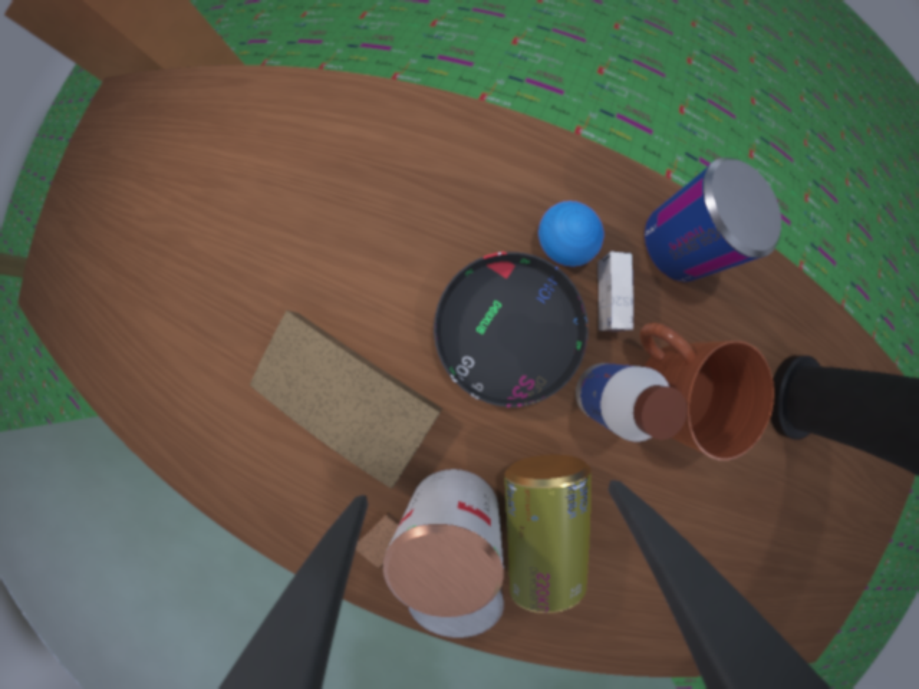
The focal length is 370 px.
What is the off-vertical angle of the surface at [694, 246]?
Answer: Approximately 0°
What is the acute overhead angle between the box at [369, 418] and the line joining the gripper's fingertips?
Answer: Approximately 34°
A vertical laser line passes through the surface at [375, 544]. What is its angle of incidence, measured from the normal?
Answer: Approximately 0°
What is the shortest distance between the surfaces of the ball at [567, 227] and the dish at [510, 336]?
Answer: Approximately 0.4 cm
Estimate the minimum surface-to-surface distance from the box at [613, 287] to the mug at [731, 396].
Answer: Approximately 0.6 cm
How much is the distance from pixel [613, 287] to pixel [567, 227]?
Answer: Approximately 5.8 cm
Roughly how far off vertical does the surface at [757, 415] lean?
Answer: Approximately 0°
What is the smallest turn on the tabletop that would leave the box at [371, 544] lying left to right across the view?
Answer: Approximately 49°
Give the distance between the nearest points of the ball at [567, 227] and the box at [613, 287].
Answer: Approximately 0.8 cm
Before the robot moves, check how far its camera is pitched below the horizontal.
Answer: Approximately 86°
